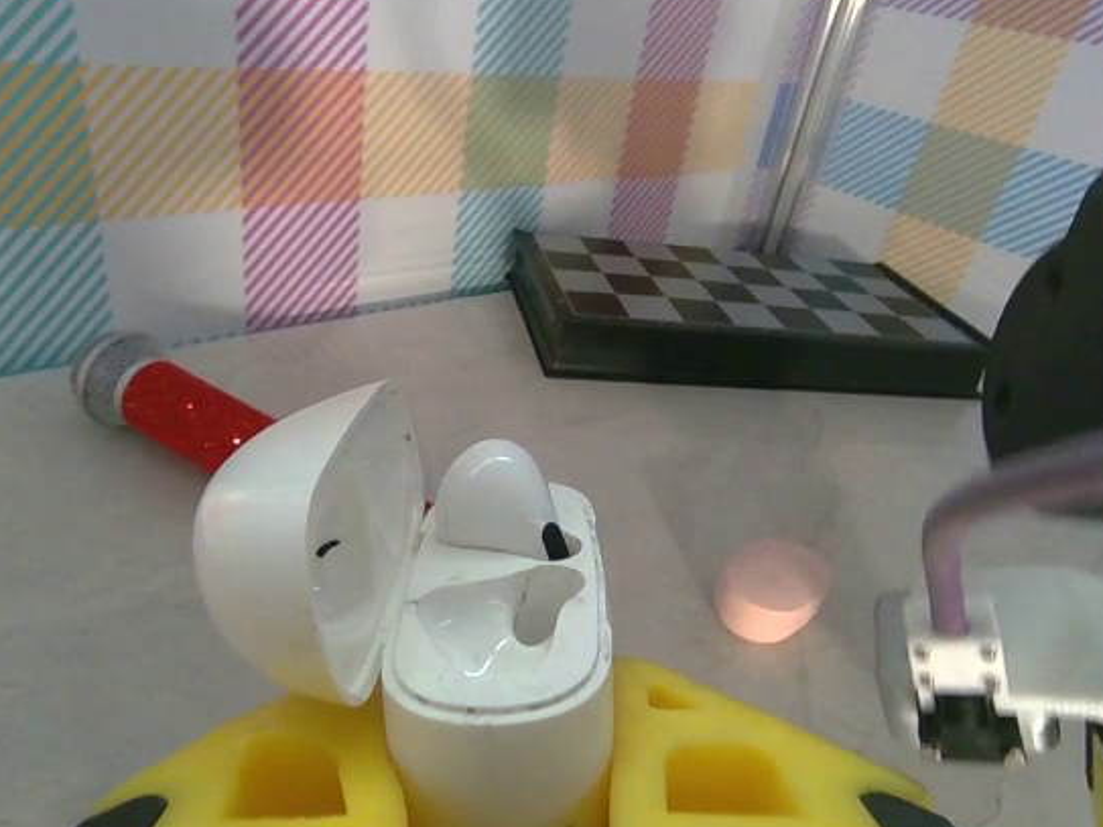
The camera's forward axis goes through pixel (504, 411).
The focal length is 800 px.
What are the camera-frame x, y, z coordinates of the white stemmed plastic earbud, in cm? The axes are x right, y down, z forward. (-0.1, 0.9, 8.5)
